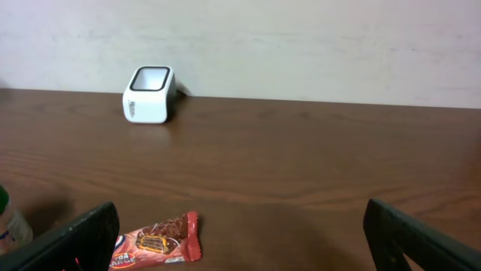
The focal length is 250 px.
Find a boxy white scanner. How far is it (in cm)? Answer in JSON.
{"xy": [149, 94], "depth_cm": 47.0}
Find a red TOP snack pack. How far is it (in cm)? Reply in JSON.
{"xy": [161, 244], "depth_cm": 24.5}
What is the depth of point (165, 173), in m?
0.367
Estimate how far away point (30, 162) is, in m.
0.388
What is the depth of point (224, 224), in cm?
29.0
